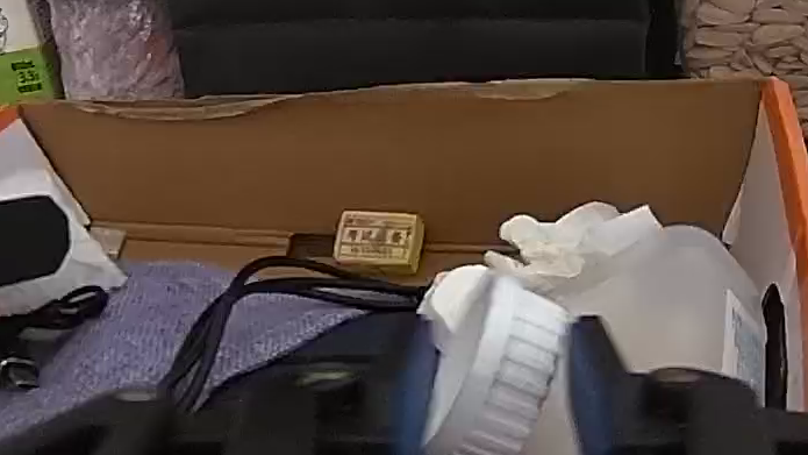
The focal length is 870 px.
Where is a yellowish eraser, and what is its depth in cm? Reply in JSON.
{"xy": [373, 237], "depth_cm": 32.2}
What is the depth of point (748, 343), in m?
0.196
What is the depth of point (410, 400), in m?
0.098
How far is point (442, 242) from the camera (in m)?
0.332
